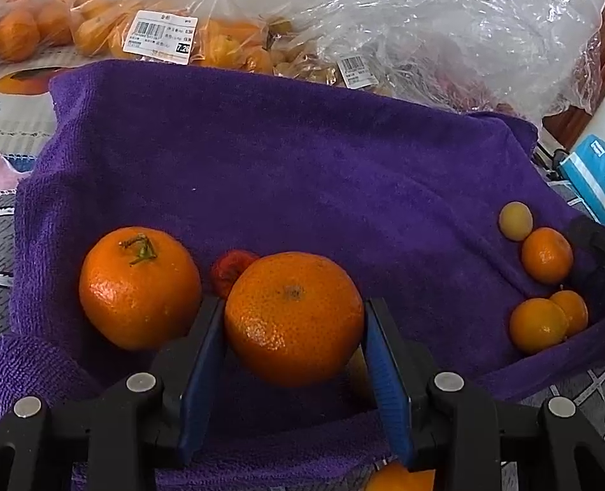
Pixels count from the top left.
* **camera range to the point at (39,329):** 9.0 centimeters
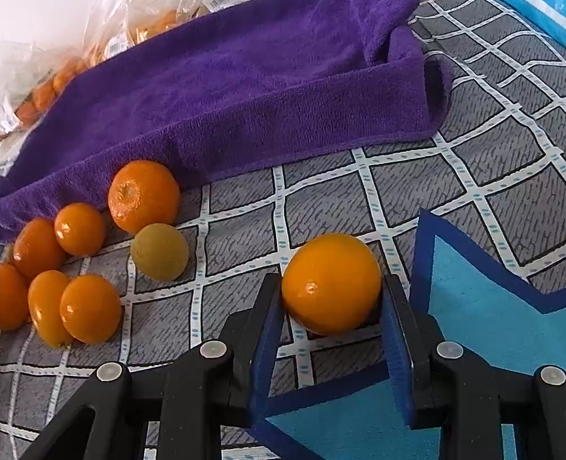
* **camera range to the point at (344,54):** 22.1 centimeters
